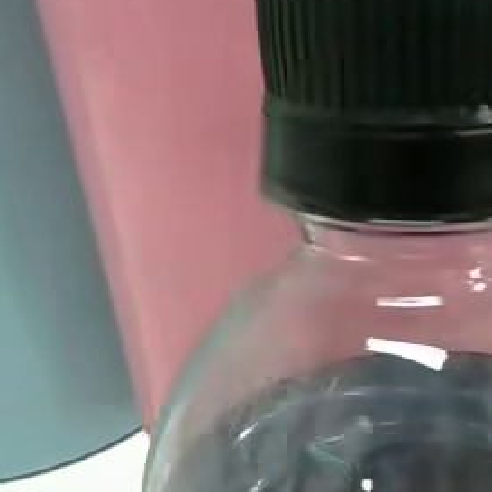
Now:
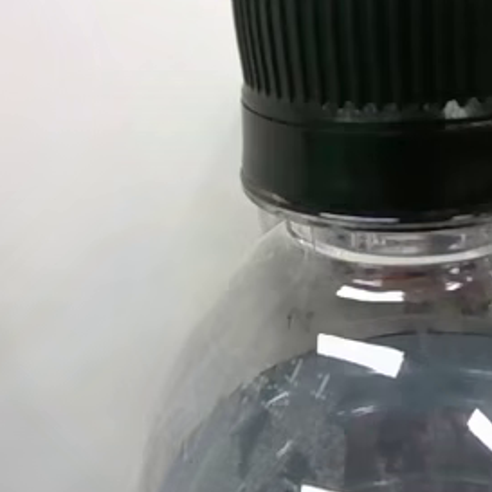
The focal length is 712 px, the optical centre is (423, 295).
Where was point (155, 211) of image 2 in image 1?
out of view
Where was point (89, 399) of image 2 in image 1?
out of view
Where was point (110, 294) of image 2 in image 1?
out of view
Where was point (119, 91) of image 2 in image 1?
out of view
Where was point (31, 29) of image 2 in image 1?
out of view
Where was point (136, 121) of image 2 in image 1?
out of view
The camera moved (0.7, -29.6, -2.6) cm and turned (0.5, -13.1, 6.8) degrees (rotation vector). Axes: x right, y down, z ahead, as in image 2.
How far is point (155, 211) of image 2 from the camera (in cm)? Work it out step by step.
Match in image 1: out of view, so can't triangulate
Depth ≈ 160.6 cm
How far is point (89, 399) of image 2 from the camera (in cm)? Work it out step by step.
Match in image 1: out of view, so can't triangulate
Depth ≈ 152.9 cm
